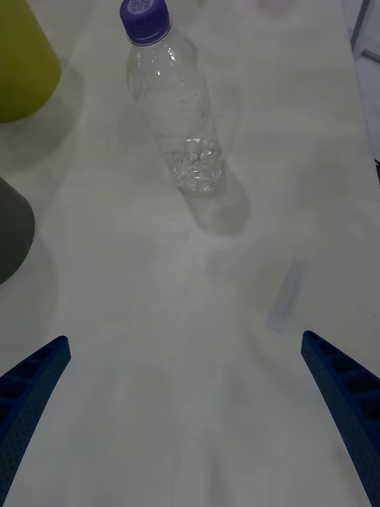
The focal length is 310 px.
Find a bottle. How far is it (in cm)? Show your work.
Pixel: (176, 112)
Opposite edges: (138, 103), (207, 85)
Span in the image = sqrt((207 - 138)^2 + (103 - 85)^2) = 71 px
Real span: about 6.1 cm
Distance from the camera = focal length * real span / span in the image = 310 * 6.1 / 71 = 26.6 cm
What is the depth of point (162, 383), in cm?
32.4
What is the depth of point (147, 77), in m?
0.23
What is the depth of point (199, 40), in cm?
45.4
